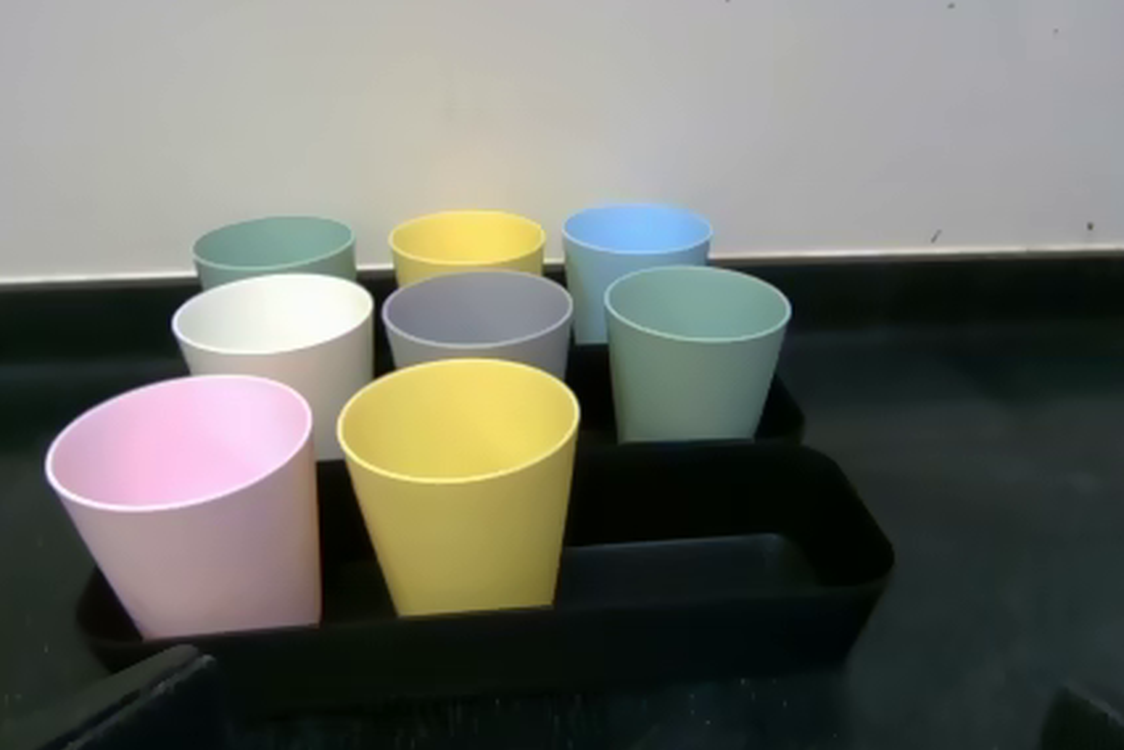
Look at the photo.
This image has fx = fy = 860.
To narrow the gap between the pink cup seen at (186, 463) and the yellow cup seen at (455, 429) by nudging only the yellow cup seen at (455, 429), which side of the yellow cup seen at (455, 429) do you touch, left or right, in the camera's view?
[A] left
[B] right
[B]
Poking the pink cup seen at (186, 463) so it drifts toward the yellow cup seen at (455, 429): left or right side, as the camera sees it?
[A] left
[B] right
[A]
